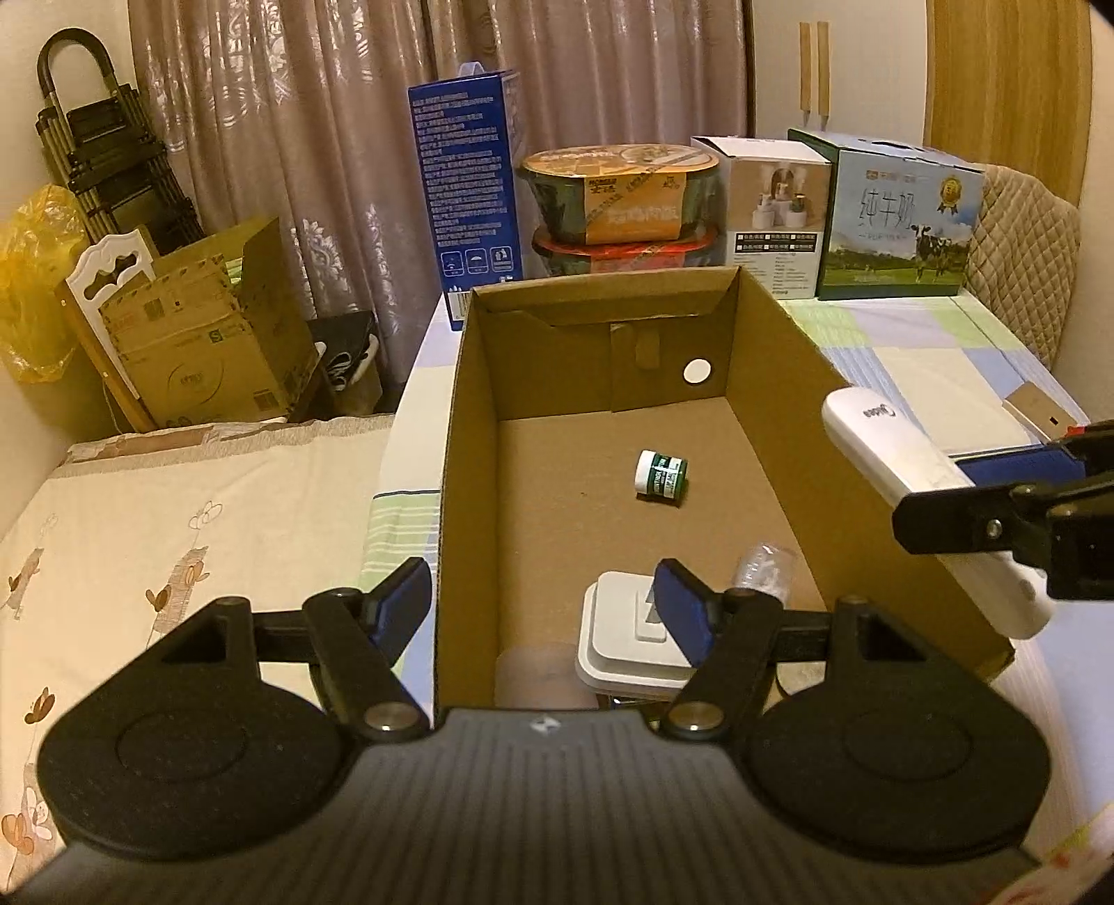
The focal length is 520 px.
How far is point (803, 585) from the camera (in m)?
0.30
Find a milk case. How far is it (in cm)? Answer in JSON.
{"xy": [899, 216], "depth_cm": 49.2}
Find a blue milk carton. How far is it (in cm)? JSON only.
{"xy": [471, 195], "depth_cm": 46.8}
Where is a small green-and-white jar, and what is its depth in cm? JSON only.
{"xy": [660, 474], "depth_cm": 35.2}
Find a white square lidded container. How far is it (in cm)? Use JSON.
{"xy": [631, 638], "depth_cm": 23.0}
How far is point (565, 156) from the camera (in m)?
0.49
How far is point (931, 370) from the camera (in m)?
0.45
